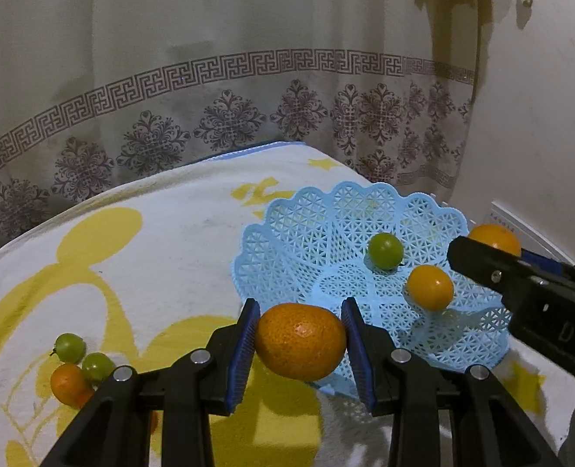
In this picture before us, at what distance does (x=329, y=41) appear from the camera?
0.425 m

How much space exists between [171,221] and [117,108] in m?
0.248

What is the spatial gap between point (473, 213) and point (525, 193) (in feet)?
0.786

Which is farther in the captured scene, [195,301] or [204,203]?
[204,203]

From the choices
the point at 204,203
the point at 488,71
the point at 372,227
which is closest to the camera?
the point at 372,227

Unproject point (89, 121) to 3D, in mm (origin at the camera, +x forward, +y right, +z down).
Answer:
(341, -347, -195)

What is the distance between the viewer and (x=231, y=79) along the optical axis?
43.2 cm

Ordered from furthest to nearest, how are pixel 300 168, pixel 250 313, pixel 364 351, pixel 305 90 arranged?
pixel 305 90 > pixel 300 168 > pixel 250 313 > pixel 364 351

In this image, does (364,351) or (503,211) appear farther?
(503,211)

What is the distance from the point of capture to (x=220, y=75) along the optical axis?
0.420 m

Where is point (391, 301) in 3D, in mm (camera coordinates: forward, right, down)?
(208, 87, 58)

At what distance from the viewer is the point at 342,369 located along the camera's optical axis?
0.152 meters

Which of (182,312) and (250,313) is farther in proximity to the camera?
(182,312)

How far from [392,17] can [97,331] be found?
0.701m

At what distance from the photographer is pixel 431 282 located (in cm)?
18.8

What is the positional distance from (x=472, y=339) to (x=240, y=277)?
0.170 m

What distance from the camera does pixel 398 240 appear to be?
22.9 cm

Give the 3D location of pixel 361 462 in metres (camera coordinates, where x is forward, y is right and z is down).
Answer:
(0.118, 0.045, 0.145)

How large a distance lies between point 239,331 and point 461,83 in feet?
3.063

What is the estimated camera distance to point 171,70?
1.215 feet

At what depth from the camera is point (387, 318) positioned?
19.6 centimetres

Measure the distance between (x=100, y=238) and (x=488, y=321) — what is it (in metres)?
0.434

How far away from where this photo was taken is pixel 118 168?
0.419 meters
